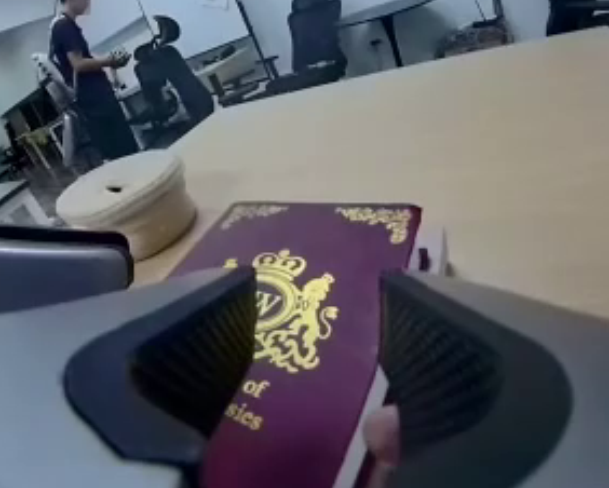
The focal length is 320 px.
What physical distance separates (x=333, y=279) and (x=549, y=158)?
0.261m

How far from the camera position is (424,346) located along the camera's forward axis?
0.095 m

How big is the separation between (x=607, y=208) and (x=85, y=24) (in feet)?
16.194

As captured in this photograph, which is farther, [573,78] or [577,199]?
[573,78]

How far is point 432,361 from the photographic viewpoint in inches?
3.66

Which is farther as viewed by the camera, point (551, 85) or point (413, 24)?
point (413, 24)

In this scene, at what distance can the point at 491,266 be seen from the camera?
0.761 ft

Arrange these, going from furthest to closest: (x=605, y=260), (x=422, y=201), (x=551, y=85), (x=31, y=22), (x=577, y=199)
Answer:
(x=31, y=22)
(x=551, y=85)
(x=422, y=201)
(x=577, y=199)
(x=605, y=260)

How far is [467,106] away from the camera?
1.304 ft

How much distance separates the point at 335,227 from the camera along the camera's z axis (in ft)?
0.651

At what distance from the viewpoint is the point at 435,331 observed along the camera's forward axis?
90mm

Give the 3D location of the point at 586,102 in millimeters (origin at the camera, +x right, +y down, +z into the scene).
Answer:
(350, -141, 295)

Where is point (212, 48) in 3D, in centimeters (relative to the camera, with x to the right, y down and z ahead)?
(-89.3, -173.8, 256.3)

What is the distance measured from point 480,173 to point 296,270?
0.225m

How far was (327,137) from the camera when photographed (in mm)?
488

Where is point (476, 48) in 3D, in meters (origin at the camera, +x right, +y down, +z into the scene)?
(1.233, -1.279, 1.806)

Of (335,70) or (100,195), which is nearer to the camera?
(100,195)

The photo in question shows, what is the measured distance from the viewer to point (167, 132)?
145.37 inches

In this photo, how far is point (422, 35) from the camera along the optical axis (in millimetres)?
2073

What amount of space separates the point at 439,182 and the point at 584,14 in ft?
4.754

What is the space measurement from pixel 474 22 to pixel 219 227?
8.109 feet

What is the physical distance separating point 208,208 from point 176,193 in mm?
74

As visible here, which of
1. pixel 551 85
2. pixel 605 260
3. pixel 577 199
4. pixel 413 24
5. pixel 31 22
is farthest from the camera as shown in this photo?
pixel 31 22
